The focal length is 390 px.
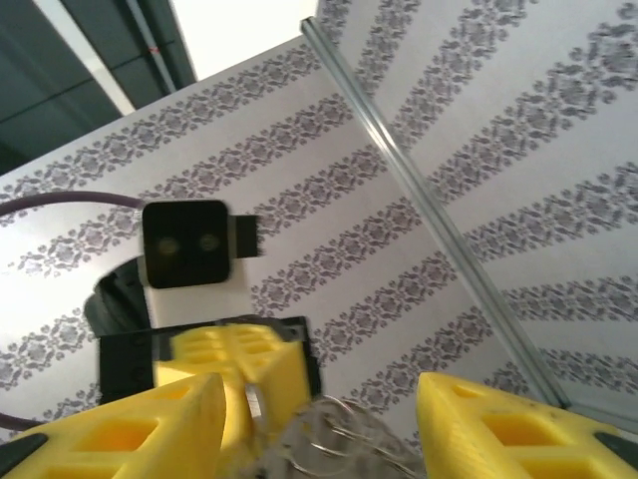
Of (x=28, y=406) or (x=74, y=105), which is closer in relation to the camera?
(x=28, y=406)

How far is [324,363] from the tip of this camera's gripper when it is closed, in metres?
0.692

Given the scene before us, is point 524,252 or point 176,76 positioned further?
point 176,76

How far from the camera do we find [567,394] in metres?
0.762

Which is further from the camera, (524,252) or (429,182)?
(429,182)

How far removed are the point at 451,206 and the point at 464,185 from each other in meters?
0.079

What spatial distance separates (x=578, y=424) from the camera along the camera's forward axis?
0.216 ft

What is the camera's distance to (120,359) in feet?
0.556

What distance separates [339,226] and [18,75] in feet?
10.805

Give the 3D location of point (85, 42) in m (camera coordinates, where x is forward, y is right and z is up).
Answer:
(1.821, -1.099, 0.944)

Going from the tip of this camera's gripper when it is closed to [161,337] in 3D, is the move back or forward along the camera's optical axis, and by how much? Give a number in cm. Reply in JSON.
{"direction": "forward", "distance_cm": 6.4}

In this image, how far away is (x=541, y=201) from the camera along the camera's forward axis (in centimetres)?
57.0

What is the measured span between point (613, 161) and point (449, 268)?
0.409m

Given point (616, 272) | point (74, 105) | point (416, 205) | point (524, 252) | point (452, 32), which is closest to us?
point (616, 272)

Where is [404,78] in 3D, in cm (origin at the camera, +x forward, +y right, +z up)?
(69.9, 15.2, 29.6)

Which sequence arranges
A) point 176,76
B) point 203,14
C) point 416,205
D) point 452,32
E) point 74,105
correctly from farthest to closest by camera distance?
1. point 74,105
2. point 176,76
3. point 203,14
4. point 416,205
5. point 452,32

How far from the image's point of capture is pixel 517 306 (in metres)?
0.761

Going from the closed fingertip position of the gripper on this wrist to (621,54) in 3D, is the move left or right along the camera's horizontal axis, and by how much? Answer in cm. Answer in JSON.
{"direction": "right", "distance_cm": 29.9}

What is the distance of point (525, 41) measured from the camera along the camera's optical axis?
46.4 centimetres

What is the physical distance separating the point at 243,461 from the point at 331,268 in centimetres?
67.2

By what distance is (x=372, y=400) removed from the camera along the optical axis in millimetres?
757

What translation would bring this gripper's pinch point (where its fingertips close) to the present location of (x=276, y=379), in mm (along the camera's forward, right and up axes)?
(29, -14, -7)

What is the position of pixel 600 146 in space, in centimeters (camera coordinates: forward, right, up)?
(44.9, 32.6, 11.3)

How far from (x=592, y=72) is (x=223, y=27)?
190.2cm

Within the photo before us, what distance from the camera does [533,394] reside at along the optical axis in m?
0.797

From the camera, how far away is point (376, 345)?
77.6cm

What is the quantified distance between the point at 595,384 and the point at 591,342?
0.104m
